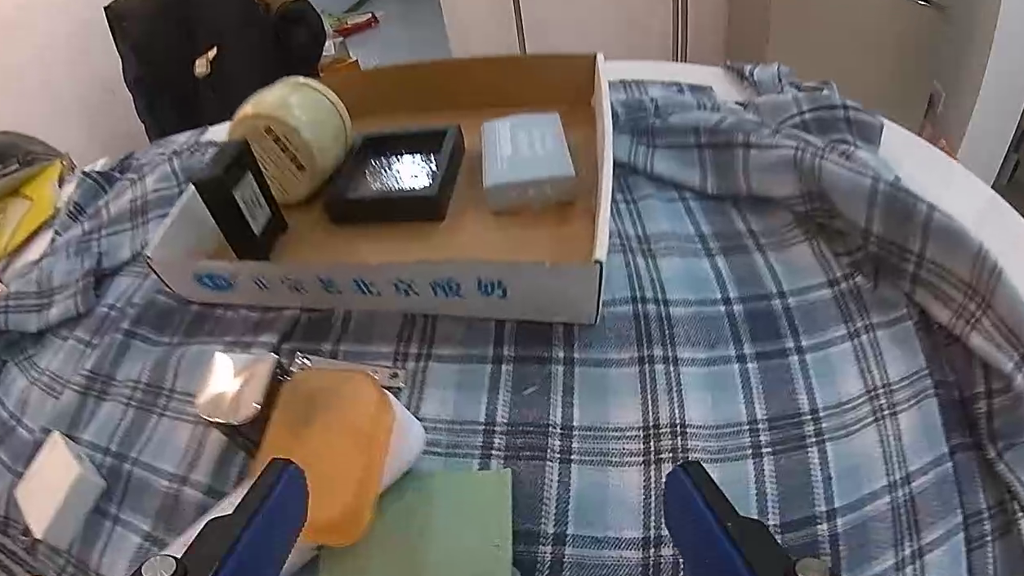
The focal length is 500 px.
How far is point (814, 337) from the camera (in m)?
0.186
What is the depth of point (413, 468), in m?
0.182
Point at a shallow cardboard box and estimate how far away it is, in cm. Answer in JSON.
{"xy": [549, 294], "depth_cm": 19.7}
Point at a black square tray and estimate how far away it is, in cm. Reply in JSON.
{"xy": [398, 176], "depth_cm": 27.1}
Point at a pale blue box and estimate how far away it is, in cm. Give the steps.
Position in the image: (529, 159)
Edges: (482, 166), (570, 154)
Span in pixels = √((570 - 482)² + (166 - 154)²) = 89 px
Actual span ≈ 4.7 cm
Distance from the camera = focal length · actual span / span in pixels = 500 · 4.7 / 89 = 26.4 cm
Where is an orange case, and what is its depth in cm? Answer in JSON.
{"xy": [328, 453], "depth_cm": 15.0}
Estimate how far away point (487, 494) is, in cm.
16.7
